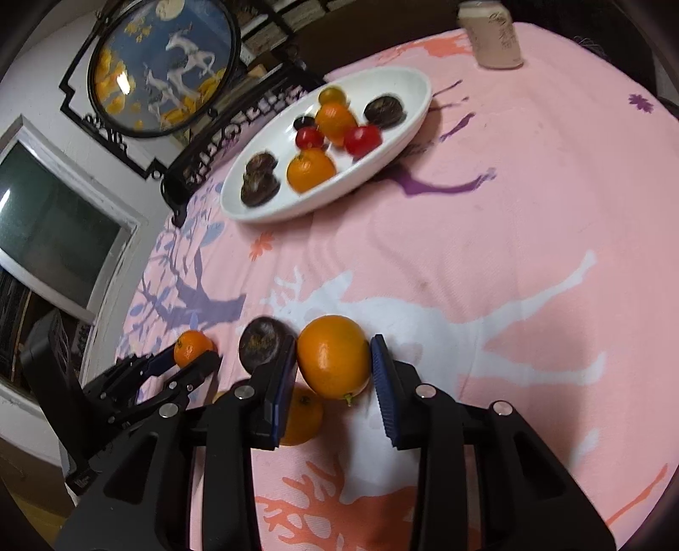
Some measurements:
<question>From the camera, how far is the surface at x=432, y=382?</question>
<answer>That's 4.3 inches.</answer>
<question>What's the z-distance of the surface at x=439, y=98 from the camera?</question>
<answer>Roughly 8.1 inches.</answer>
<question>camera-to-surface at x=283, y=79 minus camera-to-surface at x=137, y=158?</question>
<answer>Estimated -25.2 inches.</answer>
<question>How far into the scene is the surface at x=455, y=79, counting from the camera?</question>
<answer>I'd estimate 8.3 inches.</answer>
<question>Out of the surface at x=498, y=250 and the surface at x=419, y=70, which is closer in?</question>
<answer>The surface at x=498, y=250 is nearer.</answer>
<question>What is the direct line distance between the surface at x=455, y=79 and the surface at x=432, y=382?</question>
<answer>About 12.2 inches, straight-line.</answer>
